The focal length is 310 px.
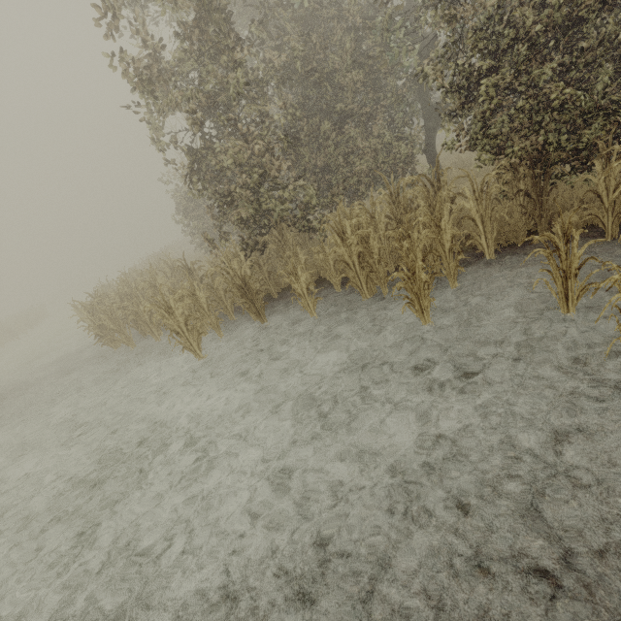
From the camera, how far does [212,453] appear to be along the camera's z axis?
14.2 ft

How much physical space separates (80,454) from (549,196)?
9.67 meters

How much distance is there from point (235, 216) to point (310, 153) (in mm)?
3393

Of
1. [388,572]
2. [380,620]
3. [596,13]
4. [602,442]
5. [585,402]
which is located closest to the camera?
[380,620]

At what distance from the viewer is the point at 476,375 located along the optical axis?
3.64 m

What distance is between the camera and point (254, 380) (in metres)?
5.53

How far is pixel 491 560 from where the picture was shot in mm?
2193

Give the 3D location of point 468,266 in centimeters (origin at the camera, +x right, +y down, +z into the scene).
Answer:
(300, -84, 591)

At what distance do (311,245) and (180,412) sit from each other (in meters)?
6.48

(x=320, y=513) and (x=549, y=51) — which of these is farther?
(x=549, y=51)

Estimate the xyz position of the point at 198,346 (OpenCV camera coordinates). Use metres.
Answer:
(-2.58, 0.84, 7.15)

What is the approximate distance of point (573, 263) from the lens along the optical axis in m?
3.39

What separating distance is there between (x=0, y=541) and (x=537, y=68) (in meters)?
10.7

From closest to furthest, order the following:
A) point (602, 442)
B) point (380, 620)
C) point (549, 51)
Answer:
point (380, 620)
point (602, 442)
point (549, 51)

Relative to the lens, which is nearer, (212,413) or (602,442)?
(602,442)

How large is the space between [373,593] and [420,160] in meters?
21.0

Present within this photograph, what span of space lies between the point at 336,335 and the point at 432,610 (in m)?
3.99

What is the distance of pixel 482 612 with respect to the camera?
199cm

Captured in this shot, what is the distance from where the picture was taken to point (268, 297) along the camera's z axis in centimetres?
917

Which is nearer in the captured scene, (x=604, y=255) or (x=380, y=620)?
(x=380, y=620)

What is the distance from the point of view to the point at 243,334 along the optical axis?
24.8 ft

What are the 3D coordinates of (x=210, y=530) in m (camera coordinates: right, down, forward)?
(-1.07, 2.35, 3.32)

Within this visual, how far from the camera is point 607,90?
5086mm
